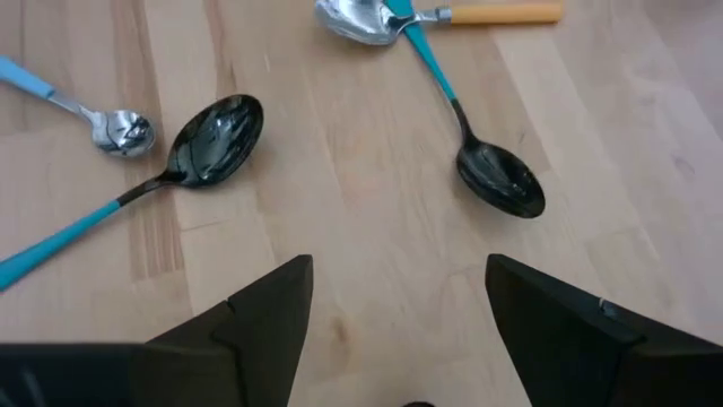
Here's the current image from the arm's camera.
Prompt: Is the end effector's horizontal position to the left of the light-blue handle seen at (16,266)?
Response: no

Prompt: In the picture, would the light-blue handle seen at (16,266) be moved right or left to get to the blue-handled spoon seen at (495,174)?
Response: right

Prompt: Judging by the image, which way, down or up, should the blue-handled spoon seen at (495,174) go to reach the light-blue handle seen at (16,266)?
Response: down

